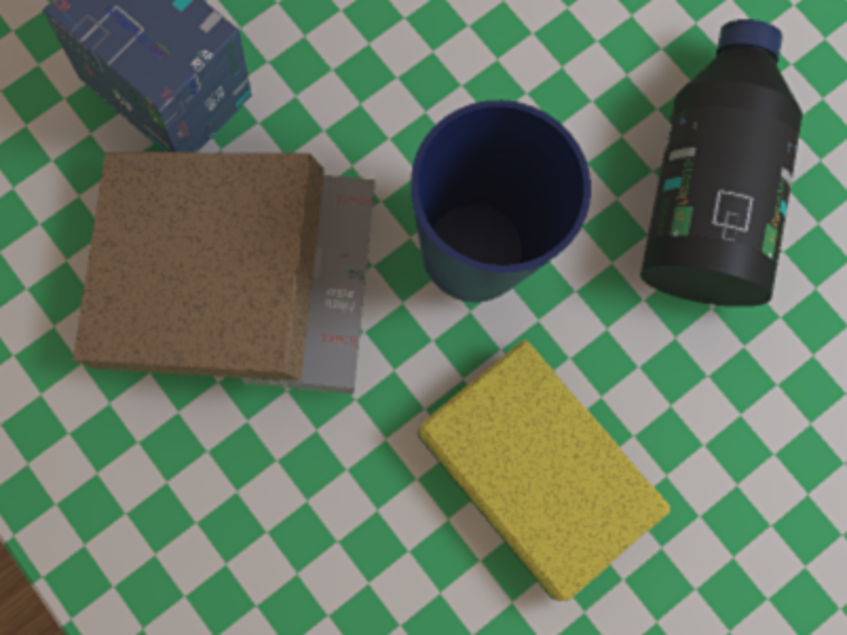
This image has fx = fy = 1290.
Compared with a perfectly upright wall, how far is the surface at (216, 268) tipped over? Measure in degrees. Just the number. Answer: 74
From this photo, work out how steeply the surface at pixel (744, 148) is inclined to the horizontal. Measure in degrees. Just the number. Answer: 1
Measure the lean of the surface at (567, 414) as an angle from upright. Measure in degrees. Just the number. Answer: 89
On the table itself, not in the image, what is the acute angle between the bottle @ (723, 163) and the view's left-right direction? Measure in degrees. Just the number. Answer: 77
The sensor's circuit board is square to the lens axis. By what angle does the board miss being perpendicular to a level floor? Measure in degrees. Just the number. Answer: 78
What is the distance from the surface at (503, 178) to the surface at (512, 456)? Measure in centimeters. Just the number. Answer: 13
